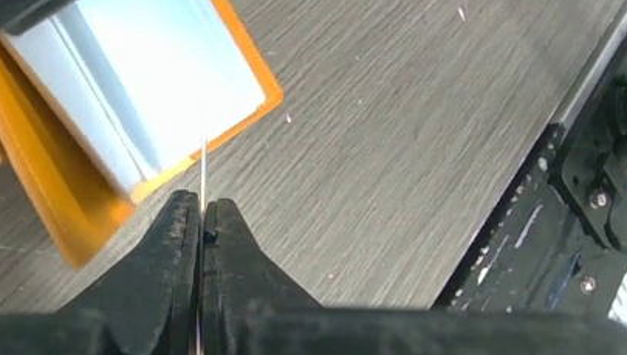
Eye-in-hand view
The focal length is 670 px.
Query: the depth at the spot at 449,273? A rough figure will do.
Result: 384 mm
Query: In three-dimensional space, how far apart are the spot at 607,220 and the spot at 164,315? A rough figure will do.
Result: 441 mm
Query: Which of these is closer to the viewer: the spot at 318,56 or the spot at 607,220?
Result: the spot at 318,56
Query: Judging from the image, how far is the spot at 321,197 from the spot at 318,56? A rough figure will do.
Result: 72 mm
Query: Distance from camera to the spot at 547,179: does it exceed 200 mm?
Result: yes
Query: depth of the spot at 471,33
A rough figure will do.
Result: 427 mm
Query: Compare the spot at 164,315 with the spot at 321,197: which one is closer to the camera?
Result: the spot at 164,315
